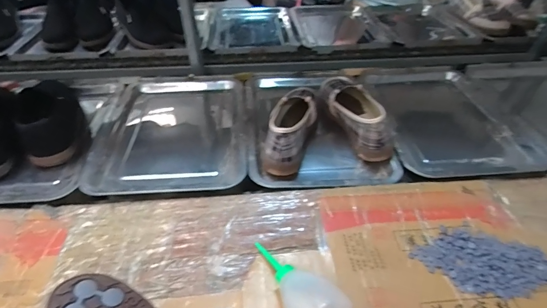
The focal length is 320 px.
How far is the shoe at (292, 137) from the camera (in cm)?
61.0
